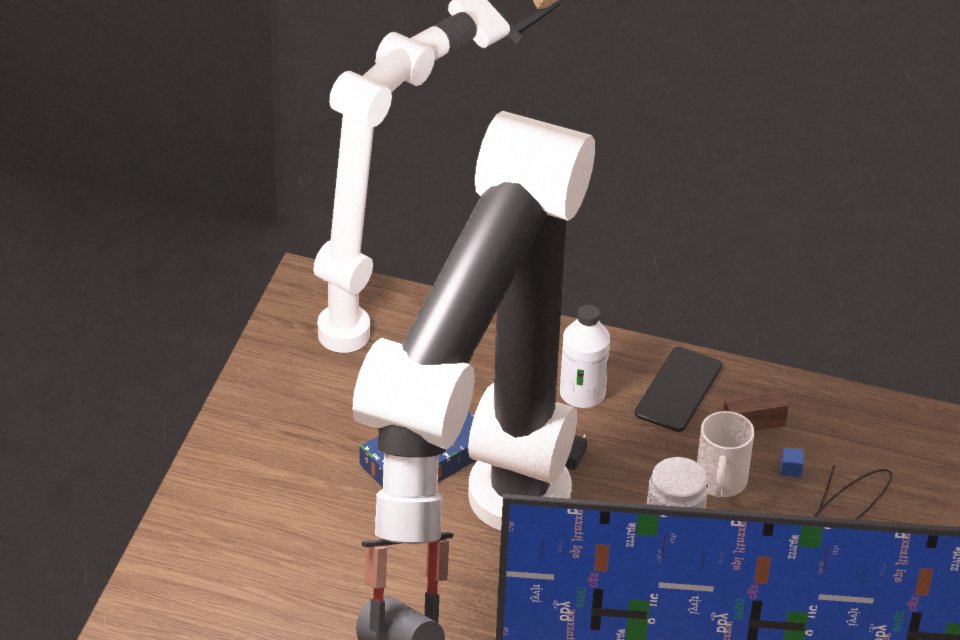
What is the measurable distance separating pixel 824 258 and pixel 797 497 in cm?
151.5

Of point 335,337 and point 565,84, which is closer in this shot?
point 335,337

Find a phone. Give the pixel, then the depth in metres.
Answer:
[678,389], 3.914 metres

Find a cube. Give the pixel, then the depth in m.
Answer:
(792,462), 3.786 m

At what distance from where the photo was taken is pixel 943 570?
317.2cm

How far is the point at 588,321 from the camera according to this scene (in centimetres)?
380.1

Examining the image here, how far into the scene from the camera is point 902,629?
3.25 metres

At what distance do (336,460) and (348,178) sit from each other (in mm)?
394

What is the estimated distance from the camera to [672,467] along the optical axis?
363.2cm

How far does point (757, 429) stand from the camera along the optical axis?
3867mm

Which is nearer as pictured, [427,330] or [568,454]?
[427,330]

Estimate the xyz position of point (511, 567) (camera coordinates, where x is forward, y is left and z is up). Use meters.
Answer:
(3.223, -0.037, -0.293)

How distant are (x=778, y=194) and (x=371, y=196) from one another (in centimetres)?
80.2

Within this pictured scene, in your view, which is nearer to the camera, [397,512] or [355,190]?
[397,512]

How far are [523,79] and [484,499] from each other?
2.04 metres

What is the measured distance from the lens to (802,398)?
3.92m

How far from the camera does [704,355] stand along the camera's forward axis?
396.7 centimetres

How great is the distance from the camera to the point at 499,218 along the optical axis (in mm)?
3295

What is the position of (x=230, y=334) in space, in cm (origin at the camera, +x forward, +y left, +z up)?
(503.0, 46.1, -2.7)
